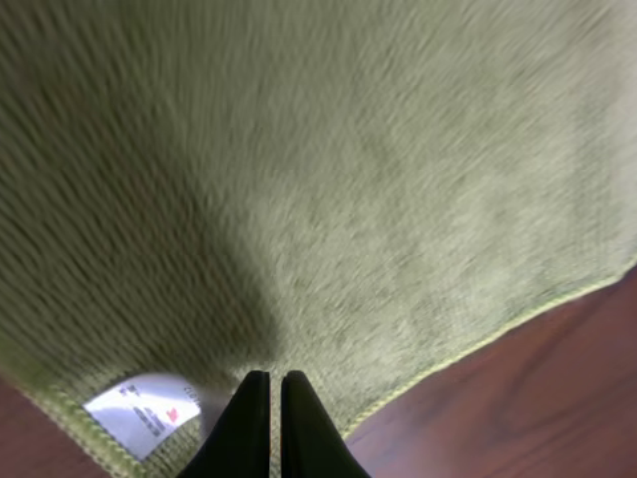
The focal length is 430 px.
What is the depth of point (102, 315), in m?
0.089
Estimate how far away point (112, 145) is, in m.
0.075
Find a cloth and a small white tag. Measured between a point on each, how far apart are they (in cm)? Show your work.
Cloth: at (199, 190), depth: about 8.4 cm
Small white tag: at (141, 410), depth: about 10.3 cm
Offset across the image: about 5.3 cm
Depth offset = 10.3 - 8.4 = 1.9 cm
Distance = sqrt(offset across the image^2 + depth offset^2) = sqrt(5.3^2 + 1.9^2) = 5.6 cm
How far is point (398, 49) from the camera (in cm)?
8.4
